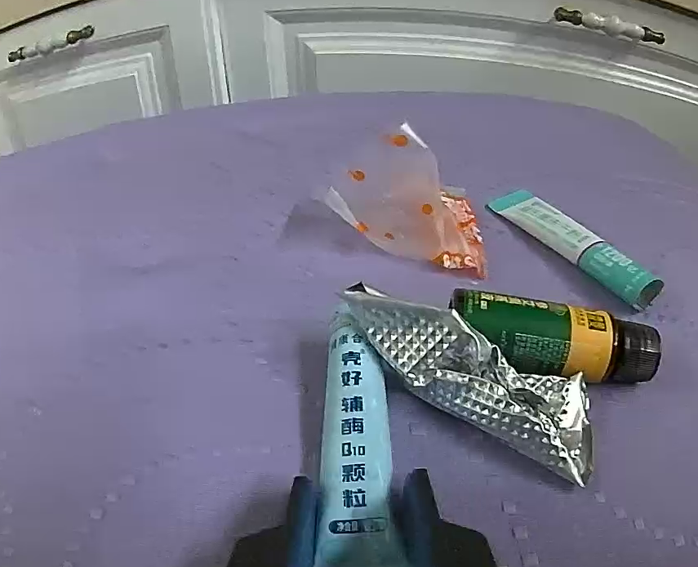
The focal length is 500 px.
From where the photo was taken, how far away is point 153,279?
0.638ft

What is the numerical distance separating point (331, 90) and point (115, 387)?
0.43 metres

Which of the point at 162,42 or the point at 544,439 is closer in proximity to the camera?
the point at 544,439

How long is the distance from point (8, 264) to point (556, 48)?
501mm

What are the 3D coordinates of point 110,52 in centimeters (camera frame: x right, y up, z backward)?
(-26.0, 26.7, -47.1)

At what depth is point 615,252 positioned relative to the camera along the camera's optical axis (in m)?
0.18

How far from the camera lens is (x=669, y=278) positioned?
18.8 centimetres

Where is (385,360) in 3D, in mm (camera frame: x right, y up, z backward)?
(10, -22, -139)

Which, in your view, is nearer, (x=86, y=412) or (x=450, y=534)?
(x=450, y=534)

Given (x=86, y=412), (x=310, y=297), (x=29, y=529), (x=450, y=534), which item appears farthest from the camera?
(x=310, y=297)

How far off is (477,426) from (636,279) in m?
0.09

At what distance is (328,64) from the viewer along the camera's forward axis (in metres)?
0.49

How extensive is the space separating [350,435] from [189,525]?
48 millimetres

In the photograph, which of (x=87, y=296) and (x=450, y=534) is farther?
(x=87, y=296)

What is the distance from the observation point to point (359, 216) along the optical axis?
0.647ft

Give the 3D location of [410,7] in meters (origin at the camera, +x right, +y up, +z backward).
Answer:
(0.057, 0.274, -0.436)

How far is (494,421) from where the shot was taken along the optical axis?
12.3 centimetres

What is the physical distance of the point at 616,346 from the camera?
0.443ft

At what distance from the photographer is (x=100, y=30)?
1.480ft

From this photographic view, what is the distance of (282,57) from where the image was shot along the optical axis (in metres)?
0.49

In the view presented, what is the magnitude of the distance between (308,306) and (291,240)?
44mm

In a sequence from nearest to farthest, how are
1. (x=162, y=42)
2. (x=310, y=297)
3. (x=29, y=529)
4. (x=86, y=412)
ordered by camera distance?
(x=29, y=529)
(x=86, y=412)
(x=310, y=297)
(x=162, y=42)

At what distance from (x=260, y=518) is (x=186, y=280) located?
4.24 inches
